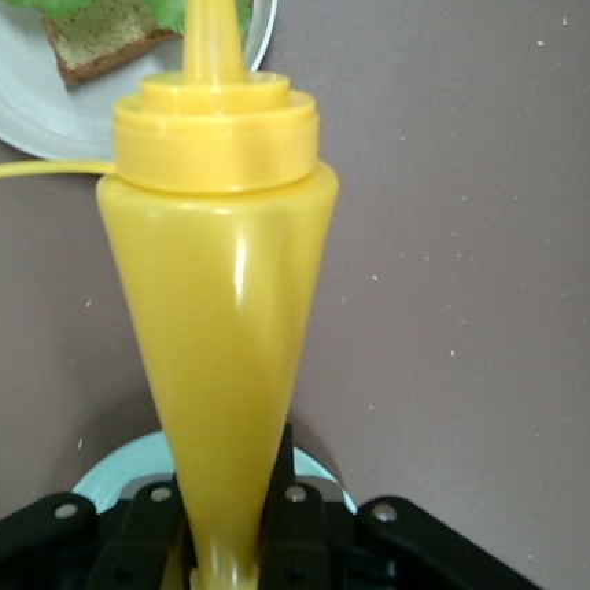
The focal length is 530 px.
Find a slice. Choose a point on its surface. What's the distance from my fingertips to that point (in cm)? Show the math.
Where the fingertips would meet: pixel (244, 456), depth ≈ 16.4 cm
Slice: pixel (93, 40), depth ≈ 29.2 cm
Ahead = object depth - fingertip depth = 29.2 - 16.4 = 12.8 cm
Right of the fingertips ≈ -9.2 cm
Down from the fingertips ≈ -18.3 cm
Total distance = √(ahead² + right² + down²) = √(12.8² + (-9.2)² + (-18.3)²) = 24.2 cm
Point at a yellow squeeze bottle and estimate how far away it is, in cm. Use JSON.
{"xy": [216, 205], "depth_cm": 8.3}
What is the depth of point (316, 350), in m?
0.331
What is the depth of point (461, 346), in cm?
33.3
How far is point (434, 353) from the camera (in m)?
0.333
